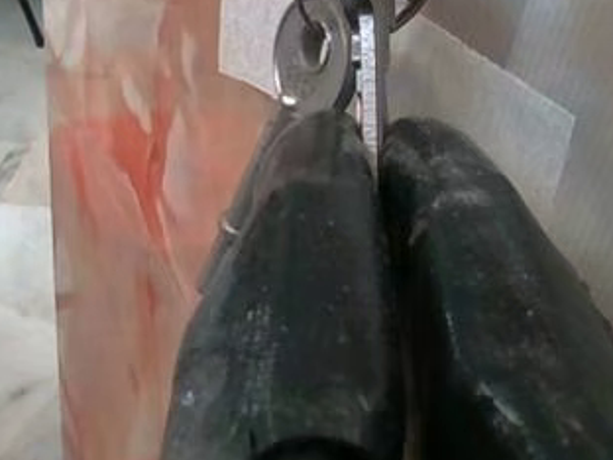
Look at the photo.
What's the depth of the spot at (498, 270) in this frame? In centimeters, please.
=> 7.3
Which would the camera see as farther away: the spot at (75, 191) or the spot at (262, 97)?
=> spot at (75, 191)
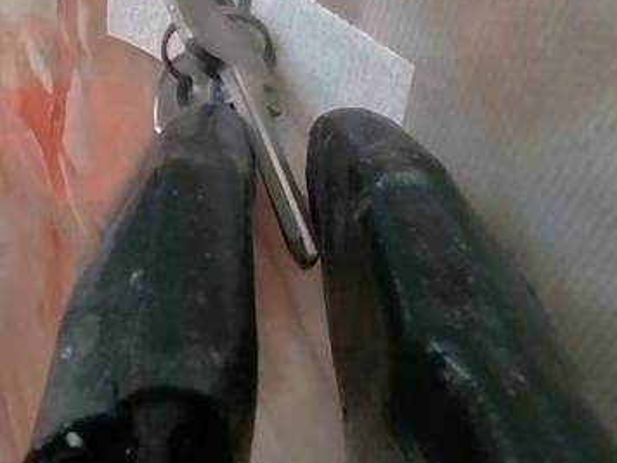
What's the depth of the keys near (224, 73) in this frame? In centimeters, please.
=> 12.3
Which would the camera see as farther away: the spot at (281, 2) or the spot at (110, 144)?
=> spot at (110, 144)
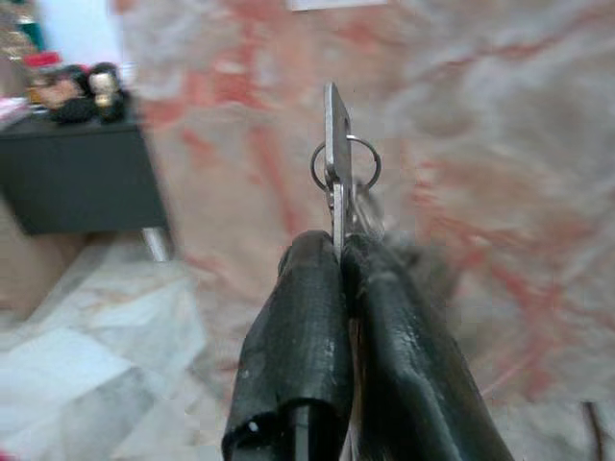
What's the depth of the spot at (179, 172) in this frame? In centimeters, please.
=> 41.9
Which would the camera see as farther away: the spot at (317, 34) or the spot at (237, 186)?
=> spot at (237, 186)
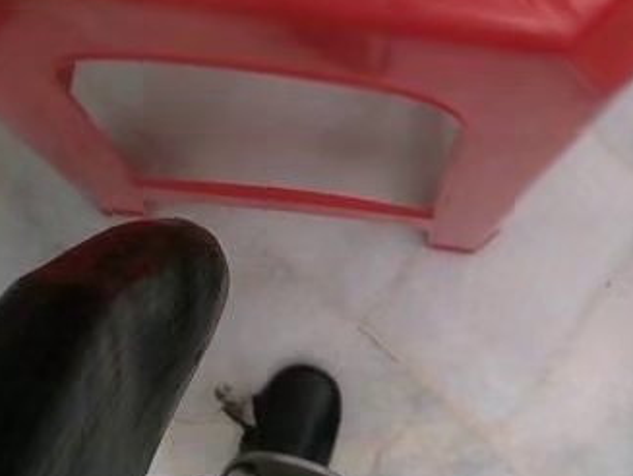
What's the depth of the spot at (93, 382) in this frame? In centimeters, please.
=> 7.0
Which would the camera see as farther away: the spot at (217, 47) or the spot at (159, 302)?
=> spot at (217, 47)
